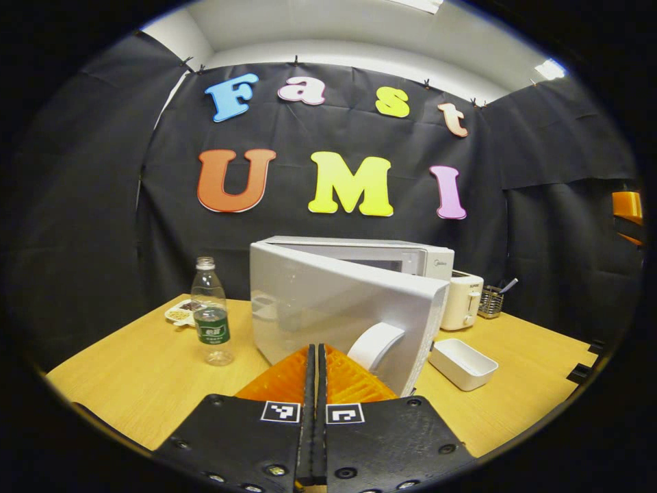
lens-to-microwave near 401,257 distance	40 centimeters
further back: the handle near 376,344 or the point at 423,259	the point at 423,259
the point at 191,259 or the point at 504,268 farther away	the point at 504,268
